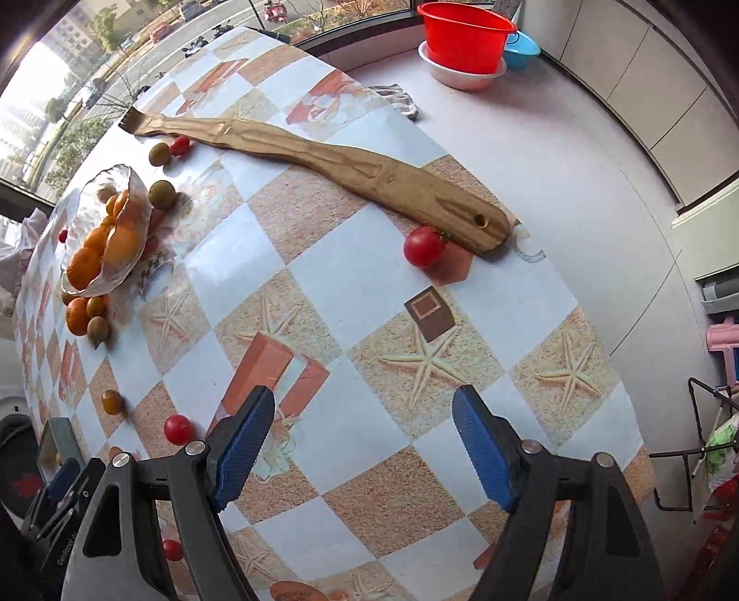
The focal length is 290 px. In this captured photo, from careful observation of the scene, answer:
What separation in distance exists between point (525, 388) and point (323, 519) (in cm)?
14.6

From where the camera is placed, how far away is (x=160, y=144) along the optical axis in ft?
0.603

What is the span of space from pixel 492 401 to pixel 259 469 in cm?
14.8

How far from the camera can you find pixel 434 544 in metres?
0.132

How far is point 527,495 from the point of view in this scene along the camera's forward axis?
0.052m

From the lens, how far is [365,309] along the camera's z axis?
15.8 centimetres

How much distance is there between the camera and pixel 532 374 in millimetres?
137

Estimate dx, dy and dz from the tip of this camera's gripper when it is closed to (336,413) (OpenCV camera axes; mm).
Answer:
(-16, 19, 24)

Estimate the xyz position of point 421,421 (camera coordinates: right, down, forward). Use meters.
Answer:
(0.033, 0.058, 0.146)

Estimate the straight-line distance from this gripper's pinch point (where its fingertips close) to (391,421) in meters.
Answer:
0.033

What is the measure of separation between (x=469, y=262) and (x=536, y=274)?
42mm

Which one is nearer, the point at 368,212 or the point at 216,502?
the point at 216,502

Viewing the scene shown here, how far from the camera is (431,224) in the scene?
14.8cm

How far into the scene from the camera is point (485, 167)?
0.717 metres

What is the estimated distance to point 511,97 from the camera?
2.392ft

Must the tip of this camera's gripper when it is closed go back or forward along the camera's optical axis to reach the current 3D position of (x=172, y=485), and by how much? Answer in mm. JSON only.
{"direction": "back", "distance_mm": 77}

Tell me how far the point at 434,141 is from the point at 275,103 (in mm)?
142

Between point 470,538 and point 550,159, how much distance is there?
3.394 feet

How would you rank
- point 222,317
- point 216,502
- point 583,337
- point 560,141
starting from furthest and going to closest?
point 560,141
point 222,317
point 583,337
point 216,502

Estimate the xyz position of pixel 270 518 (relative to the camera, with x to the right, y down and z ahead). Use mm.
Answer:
(-62, 137, 150)

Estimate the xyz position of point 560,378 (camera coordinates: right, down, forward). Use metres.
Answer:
(0.115, 0.036, 0.132)

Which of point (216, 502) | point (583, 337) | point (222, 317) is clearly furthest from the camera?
point (222, 317)

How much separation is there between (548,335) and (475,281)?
0.054 metres

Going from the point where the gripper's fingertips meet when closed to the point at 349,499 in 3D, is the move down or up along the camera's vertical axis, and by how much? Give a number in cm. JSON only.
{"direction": "down", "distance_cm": 7.4}

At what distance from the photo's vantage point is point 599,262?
63.6cm

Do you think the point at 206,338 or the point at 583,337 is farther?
the point at 206,338
